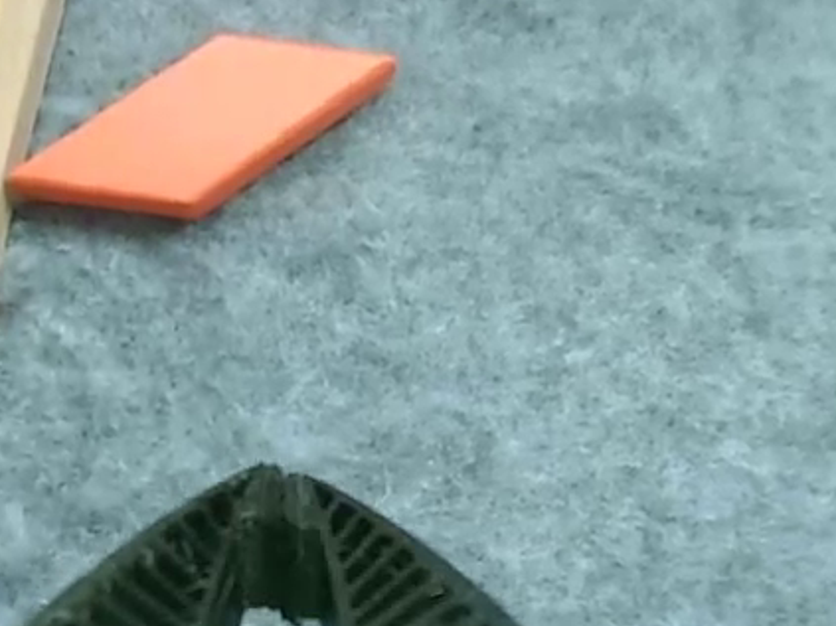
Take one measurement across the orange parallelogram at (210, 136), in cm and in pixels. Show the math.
Physical span ≈ 2.7 cm
Endpoints: (165, 69), (244, 187)
Span in the image = √((244 − 165)² + (187 − 69)²) = 142 px
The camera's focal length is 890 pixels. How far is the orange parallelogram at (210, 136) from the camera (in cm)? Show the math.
Depth = focal length × physical span ÷ span in the image = 890 × 2.7 ÷ 142 = 16.9 cm
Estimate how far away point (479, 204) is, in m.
0.173
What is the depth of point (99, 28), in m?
0.179
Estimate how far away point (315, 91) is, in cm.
16.7
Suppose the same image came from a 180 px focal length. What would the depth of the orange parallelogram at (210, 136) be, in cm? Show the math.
Depth = focal length × physical span ÷ span in the image = 180 × 2.7 ÷ 142 = 3.4 cm
